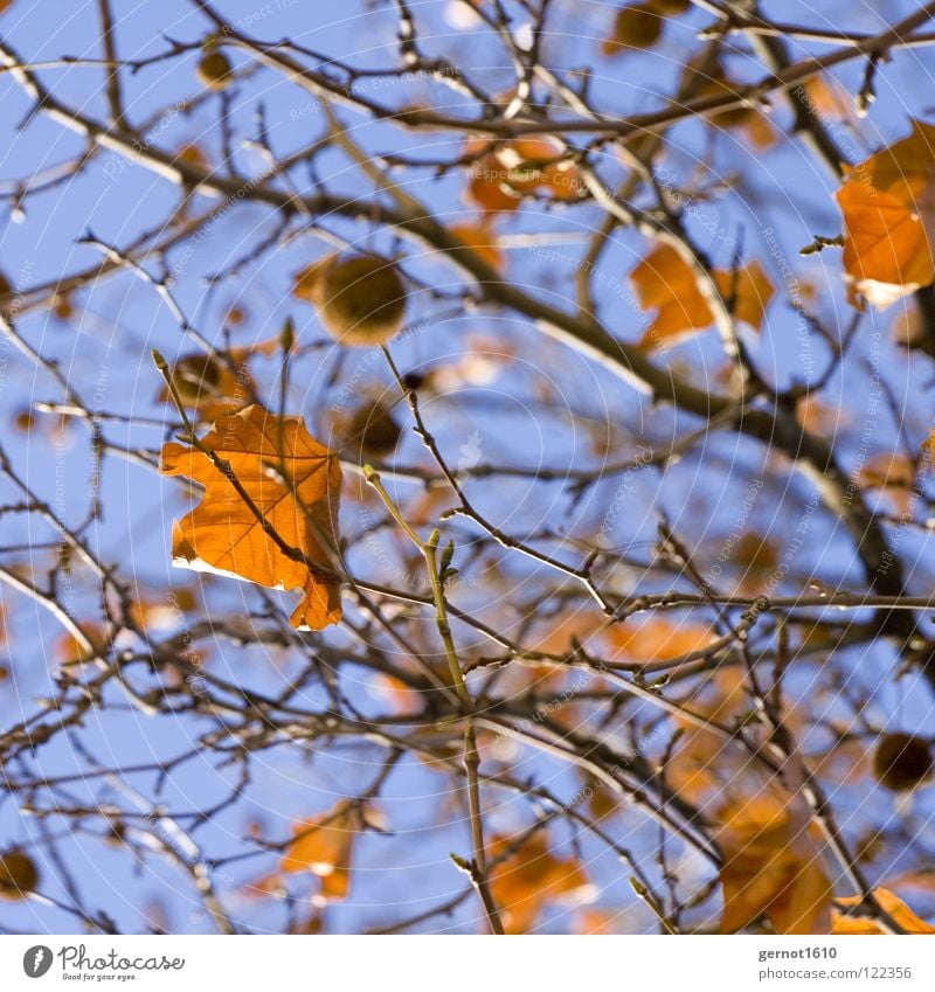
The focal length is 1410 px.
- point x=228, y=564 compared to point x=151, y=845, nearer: point x=228, y=564
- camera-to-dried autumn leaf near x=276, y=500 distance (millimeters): 418
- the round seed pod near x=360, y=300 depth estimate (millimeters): 440
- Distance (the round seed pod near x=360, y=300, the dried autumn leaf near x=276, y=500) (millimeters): 70
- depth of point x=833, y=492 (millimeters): 549
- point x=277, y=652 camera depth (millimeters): 518
